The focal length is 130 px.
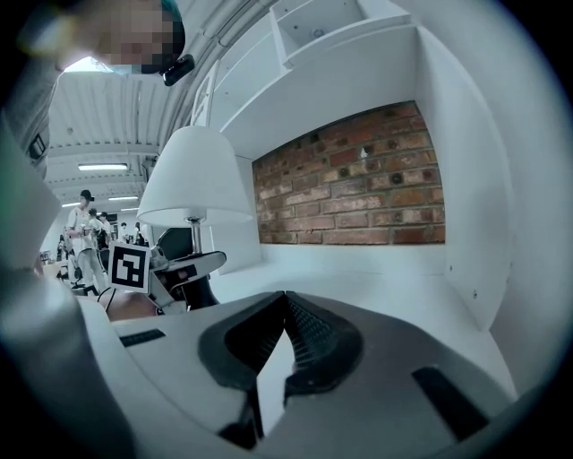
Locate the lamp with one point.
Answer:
(192, 179)

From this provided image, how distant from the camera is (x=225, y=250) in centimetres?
49.9

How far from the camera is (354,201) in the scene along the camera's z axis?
438mm

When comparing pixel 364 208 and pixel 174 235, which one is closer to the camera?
pixel 364 208

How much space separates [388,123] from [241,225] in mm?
675

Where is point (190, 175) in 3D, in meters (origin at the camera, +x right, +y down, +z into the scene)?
(-0.132, -0.070, 0.153)

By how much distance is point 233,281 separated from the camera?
1.410 feet

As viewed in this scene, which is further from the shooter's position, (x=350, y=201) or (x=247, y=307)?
(x=350, y=201)

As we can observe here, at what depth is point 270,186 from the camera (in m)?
0.668

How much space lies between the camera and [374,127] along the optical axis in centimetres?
35.1

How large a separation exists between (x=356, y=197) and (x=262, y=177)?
48.6cm

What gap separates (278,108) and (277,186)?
0.358 metres

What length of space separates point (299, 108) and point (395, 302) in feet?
1.810

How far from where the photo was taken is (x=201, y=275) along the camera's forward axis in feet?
0.615

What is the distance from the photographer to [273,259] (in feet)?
1.966

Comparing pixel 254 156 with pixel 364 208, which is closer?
pixel 364 208

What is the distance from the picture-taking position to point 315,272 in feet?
1.427

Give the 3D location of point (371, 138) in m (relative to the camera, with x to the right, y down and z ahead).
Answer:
(0.281, -0.300, 0.367)
